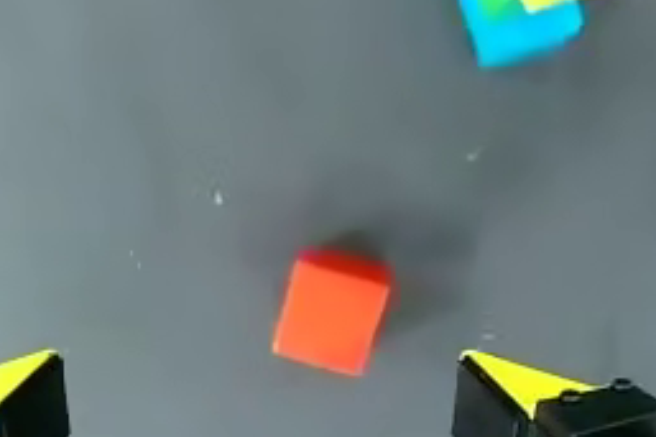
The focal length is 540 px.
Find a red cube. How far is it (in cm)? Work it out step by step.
Location: (333, 305)
Opposite edges: (287, 297), (378, 323)
Size in pixels = sqrt((378 - 287)^2 + (323 - 297)^2) = 95 px
Actual size ≈ 2.8 cm
Distance = focal length * actual size / size in pixels = 540 * 2.8 / 95 = 15.9 cm
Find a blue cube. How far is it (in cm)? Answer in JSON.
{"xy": [514, 37], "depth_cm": 14.8}
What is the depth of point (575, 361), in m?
0.169
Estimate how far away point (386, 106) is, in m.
0.184
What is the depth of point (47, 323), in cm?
21.4
